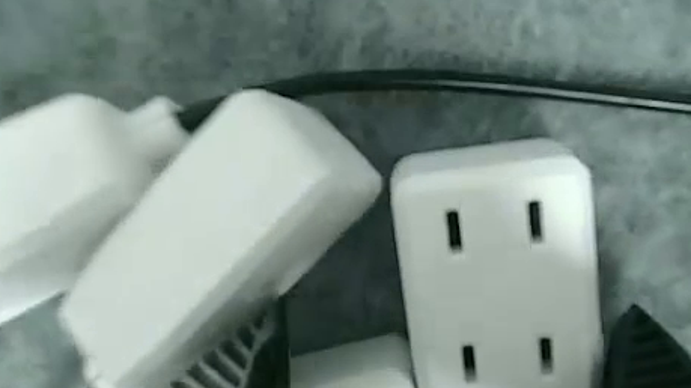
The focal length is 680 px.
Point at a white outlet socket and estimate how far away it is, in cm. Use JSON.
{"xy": [499, 292], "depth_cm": 10.6}
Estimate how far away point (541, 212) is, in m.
0.102
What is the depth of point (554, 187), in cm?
10.1
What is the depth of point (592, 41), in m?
0.115
